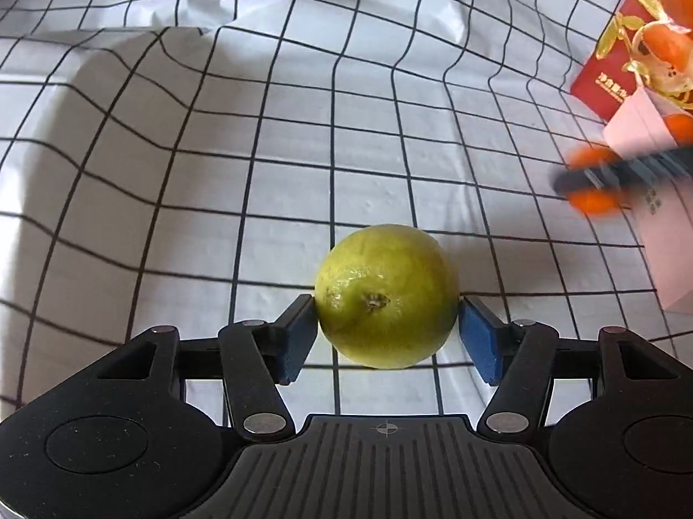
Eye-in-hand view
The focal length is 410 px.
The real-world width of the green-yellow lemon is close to 5 cm.
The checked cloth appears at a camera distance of 24 cm.
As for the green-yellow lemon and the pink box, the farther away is the pink box.
